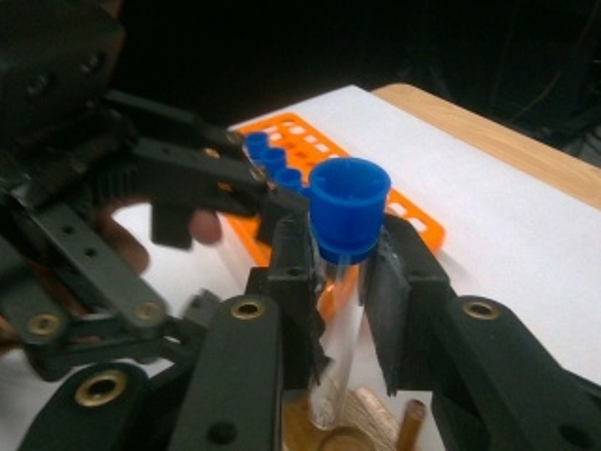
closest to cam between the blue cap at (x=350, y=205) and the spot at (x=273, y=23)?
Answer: The blue cap at (x=350, y=205)
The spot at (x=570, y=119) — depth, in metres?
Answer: 1.470 metres
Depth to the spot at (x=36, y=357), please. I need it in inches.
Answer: 3.6 inches
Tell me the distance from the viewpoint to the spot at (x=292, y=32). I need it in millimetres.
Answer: 1188 millimetres
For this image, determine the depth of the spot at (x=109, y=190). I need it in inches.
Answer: 5.7 inches
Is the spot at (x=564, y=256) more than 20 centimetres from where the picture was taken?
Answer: Yes
